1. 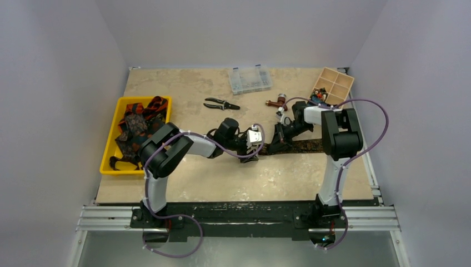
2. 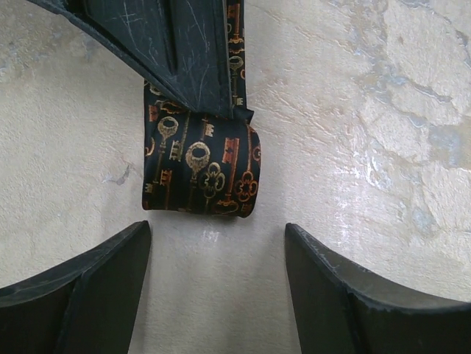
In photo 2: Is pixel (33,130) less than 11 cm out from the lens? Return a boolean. False
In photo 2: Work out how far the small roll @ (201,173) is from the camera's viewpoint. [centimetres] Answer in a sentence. The small roll @ (201,173) sits 12.8 cm from the camera.
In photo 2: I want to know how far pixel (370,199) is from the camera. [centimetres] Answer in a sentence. In camera coordinates, pixel (370,199) has a depth of 16.0 cm.
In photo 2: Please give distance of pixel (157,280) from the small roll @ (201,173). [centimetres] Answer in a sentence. Pixel (157,280) and the small roll @ (201,173) sit about 5.8 cm from each other.
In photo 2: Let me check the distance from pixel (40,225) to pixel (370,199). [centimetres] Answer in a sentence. Pixel (40,225) and pixel (370,199) sit about 16.4 cm from each other.
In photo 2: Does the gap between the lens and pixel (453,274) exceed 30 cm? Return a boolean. False
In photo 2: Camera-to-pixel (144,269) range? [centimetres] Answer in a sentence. The distance between the lens and pixel (144,269) is 13.7 cm.
